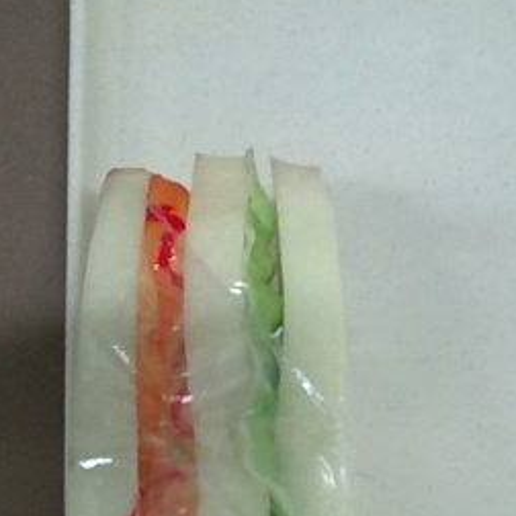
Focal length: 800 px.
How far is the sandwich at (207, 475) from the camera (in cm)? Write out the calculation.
Real size: about 4.4 cm
Edge pixels: (66, 475), (347, 475)
Size in pixels = 347 - 66 = 281 px
Distance from the camera = focal length * real size / size in pixels = 800 * 4.4 / 281 = 12.5 cm
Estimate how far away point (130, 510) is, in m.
0.121
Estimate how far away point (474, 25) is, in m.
0.208
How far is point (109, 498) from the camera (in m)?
0.122
